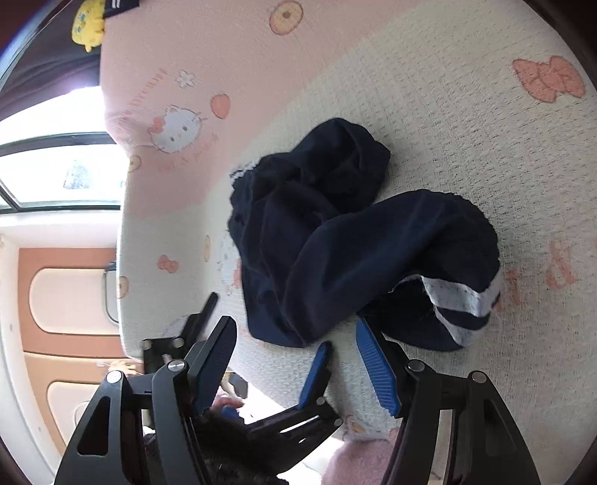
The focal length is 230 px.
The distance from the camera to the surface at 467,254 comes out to 68 millimeters.
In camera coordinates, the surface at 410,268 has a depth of 88 millimeters.
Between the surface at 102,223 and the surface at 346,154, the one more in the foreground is the surface at 346,154.
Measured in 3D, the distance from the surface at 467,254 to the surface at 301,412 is 149 millimeters.
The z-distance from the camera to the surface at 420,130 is 97 millimeters.
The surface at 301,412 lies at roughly 140 millimeters from the camera.
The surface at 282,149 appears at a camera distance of 219 millimeters.
